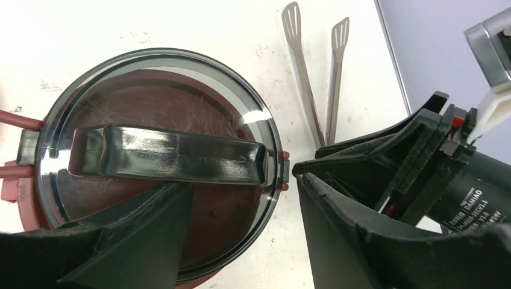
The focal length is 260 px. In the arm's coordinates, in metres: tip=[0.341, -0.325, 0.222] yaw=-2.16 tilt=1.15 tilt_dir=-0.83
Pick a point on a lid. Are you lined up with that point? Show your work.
Lid: pixel (162, 99)
Where the gripper would land if it went straight down: (245, 177)
Offset right in the picture ≈ -0.045 m
Offset up in the picture ≈ 0.047 m
Picture right, in the arm's axes = (cos(yaw), sin(yaw)) = (cos(-2.16), sin(-2.16)) = (-0.556, -0.831)
Picture up, in the arm's axes = (-sin(yaw), cos(yaw)) = (0.831, -0.556)
Move = offset right × picture right + offset up × picture up = -0.045 × (-0.556, -0.831) + 0.047 × (0.831, -0.556) = (0.064, 0.011) m
Goal = tip + move = (0.341, -0.325) + (0.064, 0.011) = (0.405, -0.314) m
Length of the move = √(0.064² + 0.011²) = 0.065 m
Lined up (within 0.02 m)? 0.065 ≥ 0.02, so no
